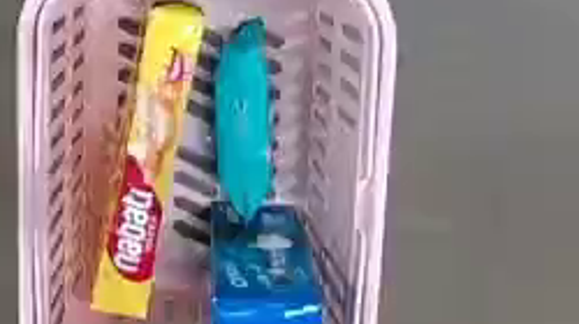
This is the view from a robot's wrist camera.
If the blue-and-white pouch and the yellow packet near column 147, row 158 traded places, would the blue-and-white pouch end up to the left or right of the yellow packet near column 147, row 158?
left
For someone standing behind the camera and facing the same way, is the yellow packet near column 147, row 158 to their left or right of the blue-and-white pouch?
left
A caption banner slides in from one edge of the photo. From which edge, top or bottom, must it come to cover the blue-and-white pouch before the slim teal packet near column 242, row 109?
bottom
